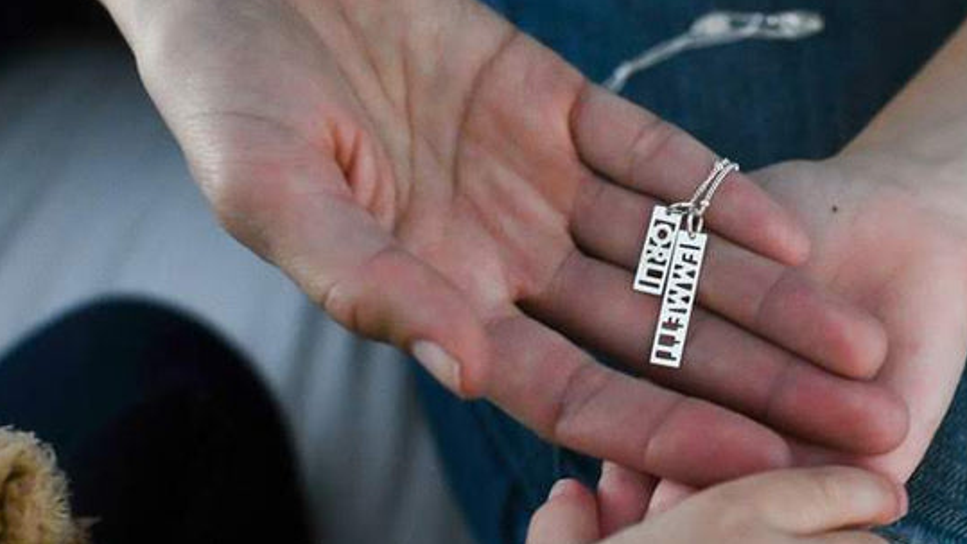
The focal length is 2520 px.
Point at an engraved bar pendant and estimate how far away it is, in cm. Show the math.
Position in the image: (679, 297)
Opposite edges: (664, 365), (693, 230)
Size in pixels = √((693 − 664)² + (365 − 230)²) = 138 px
Actual size ≈ 3.0 cm
Depth = focal length × actual size ÷ size in pixels = 2520 × 3.0 ÷ 138 = 54.8 cm
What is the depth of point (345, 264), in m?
0.514
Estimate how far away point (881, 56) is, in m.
0.645
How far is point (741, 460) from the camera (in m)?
0.513
